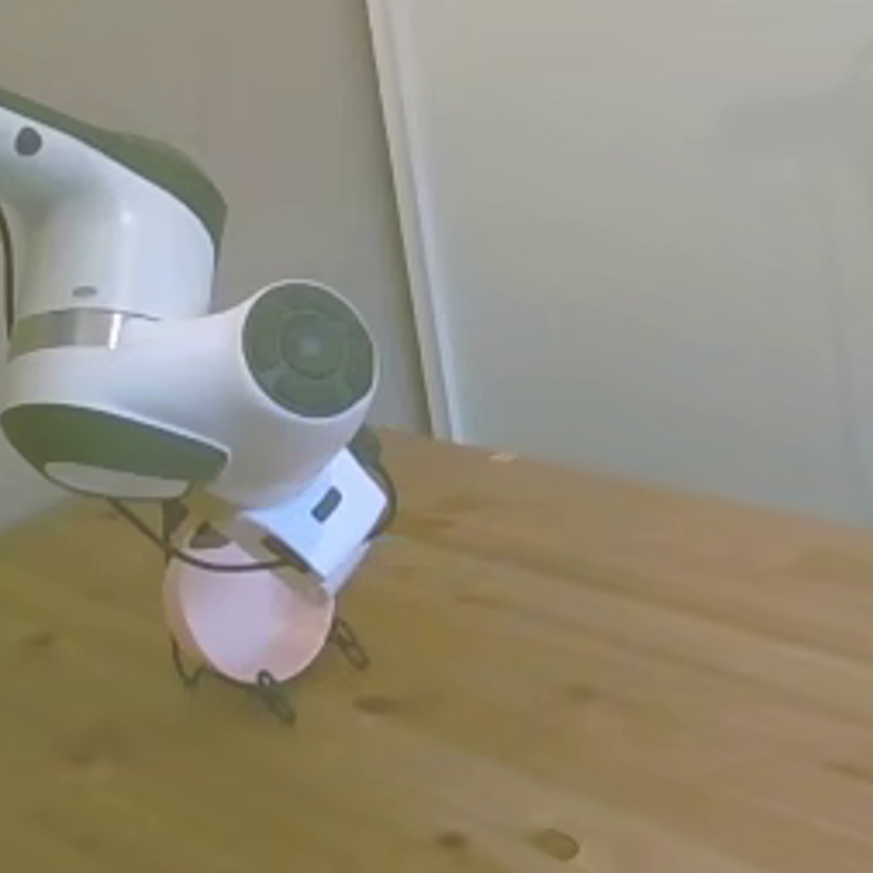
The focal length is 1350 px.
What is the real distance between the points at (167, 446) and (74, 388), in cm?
5.1
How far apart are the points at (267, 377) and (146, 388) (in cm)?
5.8
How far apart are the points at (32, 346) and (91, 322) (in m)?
0.030
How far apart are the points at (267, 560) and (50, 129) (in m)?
0.314
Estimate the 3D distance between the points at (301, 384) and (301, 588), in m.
0.242
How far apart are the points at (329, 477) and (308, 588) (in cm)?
9.1
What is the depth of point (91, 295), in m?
0.650
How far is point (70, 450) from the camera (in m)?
0.631
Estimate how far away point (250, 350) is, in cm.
62.8
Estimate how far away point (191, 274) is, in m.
0.684
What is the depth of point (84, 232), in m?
0.665
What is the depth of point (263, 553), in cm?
82.4
